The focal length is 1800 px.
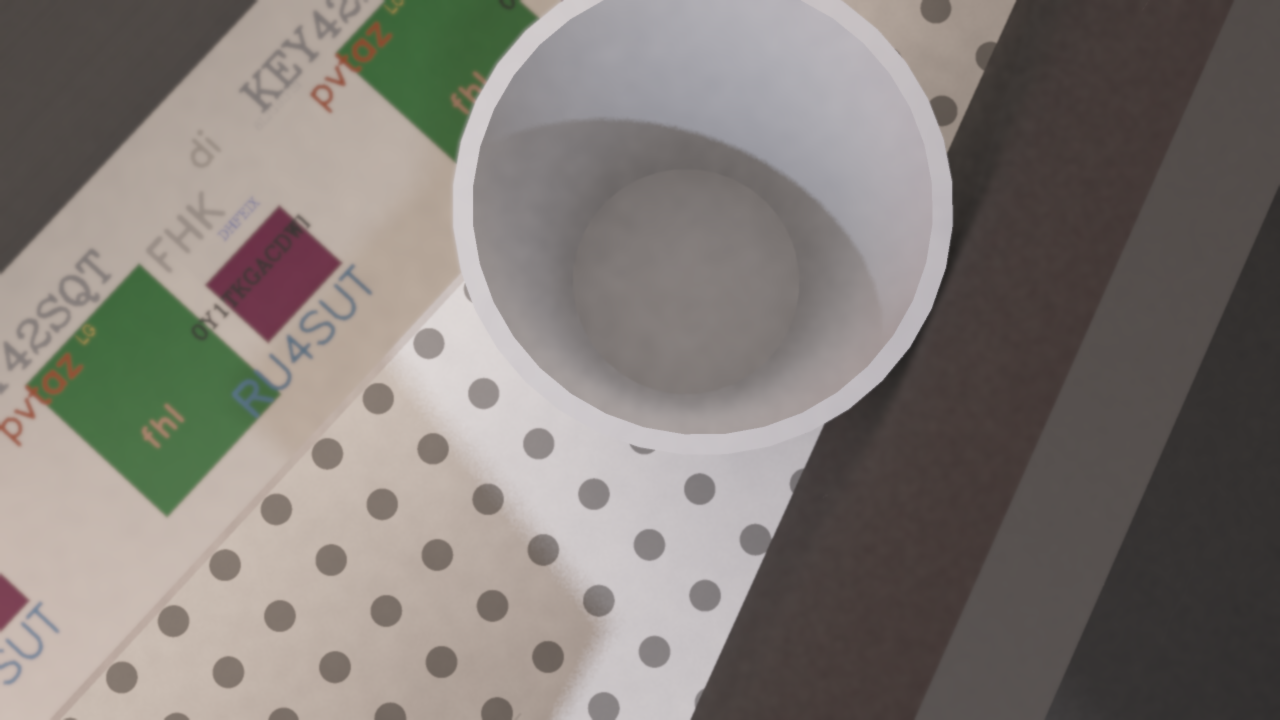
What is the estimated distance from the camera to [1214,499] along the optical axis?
1.206 ft

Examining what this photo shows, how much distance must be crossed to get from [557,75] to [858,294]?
66mm

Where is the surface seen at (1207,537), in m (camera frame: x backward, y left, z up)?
(-0.367, -0.116, -0.036)

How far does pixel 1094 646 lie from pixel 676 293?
0.111 meters

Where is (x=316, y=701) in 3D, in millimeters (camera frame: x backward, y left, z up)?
(-368, 66, -70)

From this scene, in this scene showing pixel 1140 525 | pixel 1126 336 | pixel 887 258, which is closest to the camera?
pixel 1126 336

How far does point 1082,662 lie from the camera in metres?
0.365

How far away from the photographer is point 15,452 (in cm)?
100.6

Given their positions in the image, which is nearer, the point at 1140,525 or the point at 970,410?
the point at 970,410

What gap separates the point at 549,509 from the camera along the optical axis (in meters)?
0.370

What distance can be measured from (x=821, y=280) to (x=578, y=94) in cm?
7.0

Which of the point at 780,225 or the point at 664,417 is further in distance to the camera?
the point at 780,225

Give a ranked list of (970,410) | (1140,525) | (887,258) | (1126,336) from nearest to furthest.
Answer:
(1126,336) → (970,410) → (887,258) → (1140,525)

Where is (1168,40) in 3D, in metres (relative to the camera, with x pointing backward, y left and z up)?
(-0.177, -0.052, 0.031)

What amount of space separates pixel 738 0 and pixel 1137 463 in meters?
0.146

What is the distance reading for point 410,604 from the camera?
1.211ft

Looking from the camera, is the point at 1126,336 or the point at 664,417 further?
the point at 664,417

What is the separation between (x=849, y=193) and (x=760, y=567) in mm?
87

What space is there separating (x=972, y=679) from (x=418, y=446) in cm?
23.3

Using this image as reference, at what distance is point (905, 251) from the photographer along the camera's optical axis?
0.930 feet

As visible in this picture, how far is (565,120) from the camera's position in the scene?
309 millimetres

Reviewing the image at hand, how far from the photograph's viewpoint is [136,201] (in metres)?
1.016

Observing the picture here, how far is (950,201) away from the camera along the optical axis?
0.270 m
